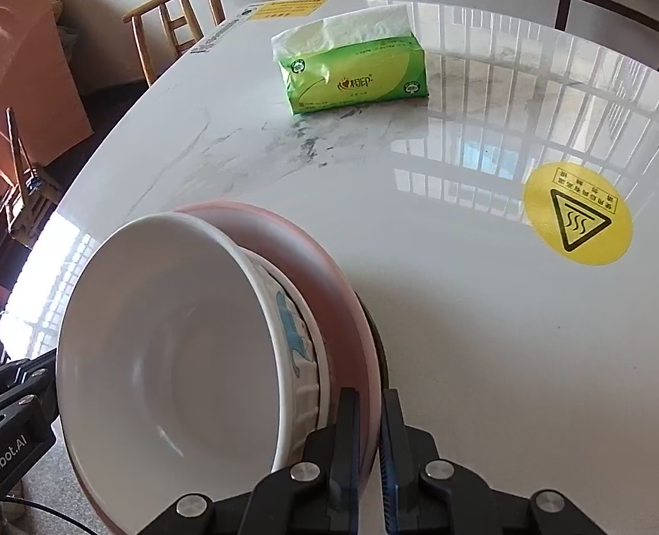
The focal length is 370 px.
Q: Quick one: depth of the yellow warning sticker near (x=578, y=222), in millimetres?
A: Looks like 232 mm.
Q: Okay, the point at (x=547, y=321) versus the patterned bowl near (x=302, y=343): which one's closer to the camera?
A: I'd say the patterned bowl near (x=302, y=343).
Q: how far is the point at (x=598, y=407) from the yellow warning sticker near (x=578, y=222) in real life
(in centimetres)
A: That's roughly 14.0 cm.
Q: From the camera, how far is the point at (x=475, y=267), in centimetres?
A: It's 23.8 cm away.
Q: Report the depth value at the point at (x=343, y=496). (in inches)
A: Maybe 2.7 in.
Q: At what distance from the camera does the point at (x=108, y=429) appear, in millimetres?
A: The camera is 127 mm from the point at (x=108, y=429).
